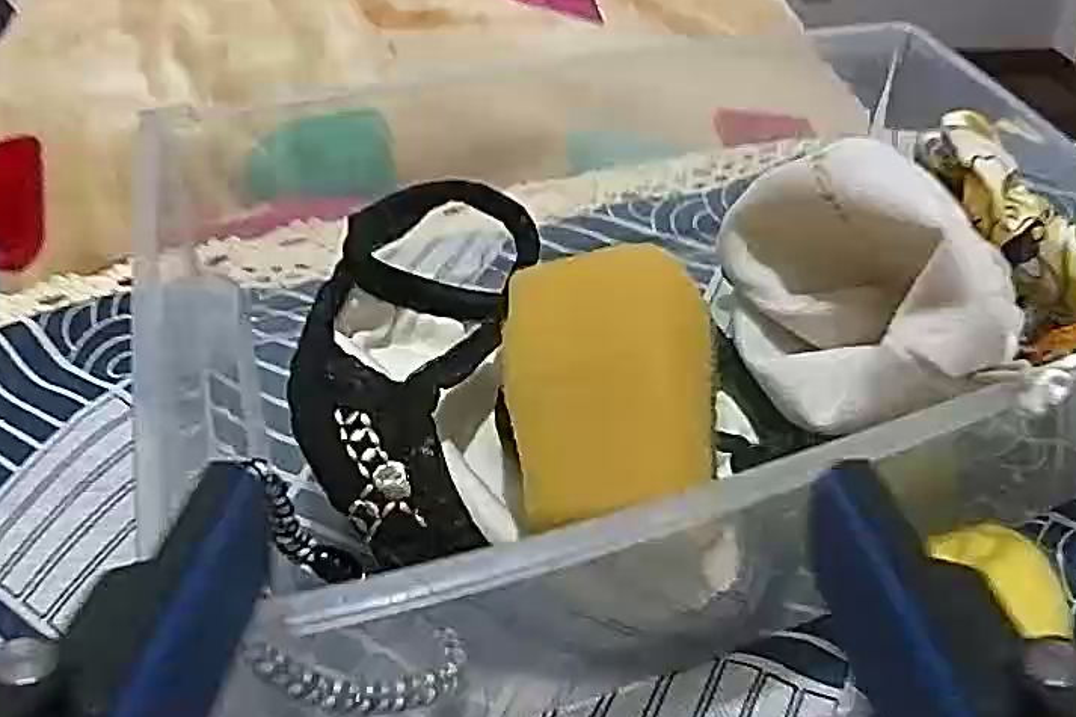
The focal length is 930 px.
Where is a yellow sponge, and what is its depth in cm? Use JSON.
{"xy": [604, 341], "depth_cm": 18.9}
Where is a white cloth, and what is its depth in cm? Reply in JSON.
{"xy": [873, 293], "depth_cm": 20.1}
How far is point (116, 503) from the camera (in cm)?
22.2
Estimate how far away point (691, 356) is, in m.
0.19
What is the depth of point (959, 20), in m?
2.06
